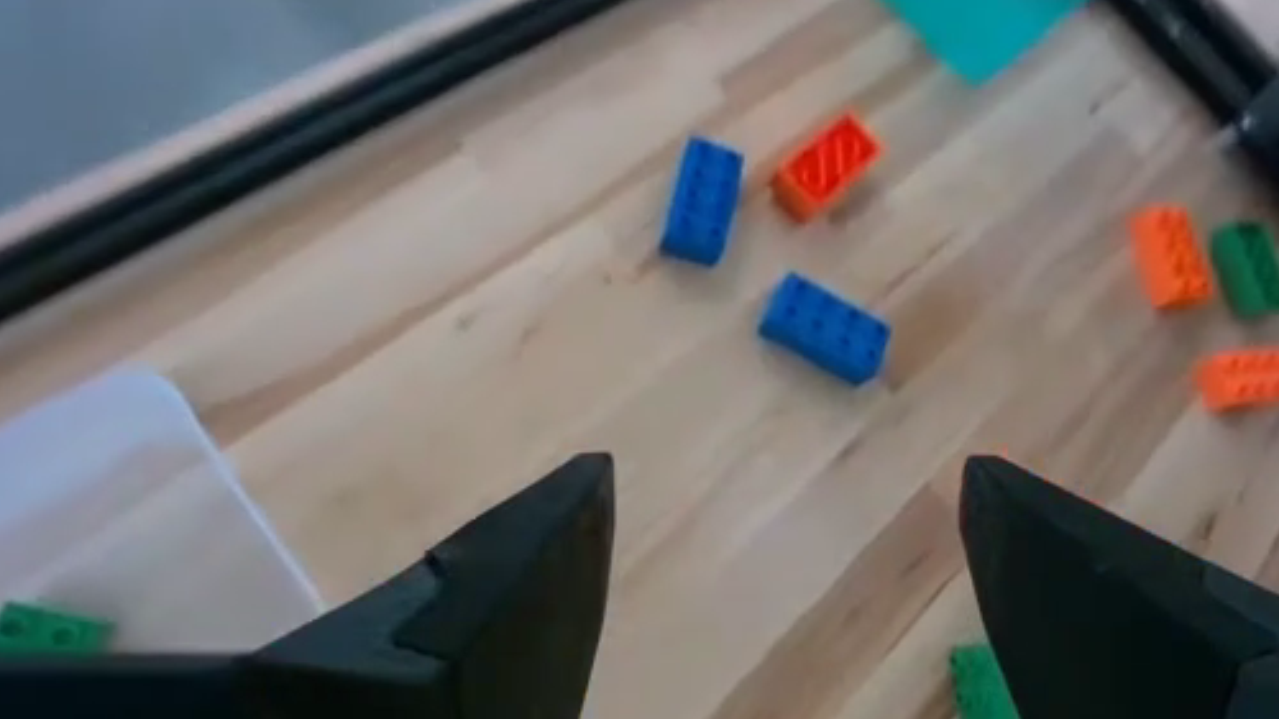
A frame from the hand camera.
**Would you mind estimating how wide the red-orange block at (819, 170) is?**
1.4 inches

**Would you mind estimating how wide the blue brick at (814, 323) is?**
1.4 inches

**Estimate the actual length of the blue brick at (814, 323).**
2.5 inches

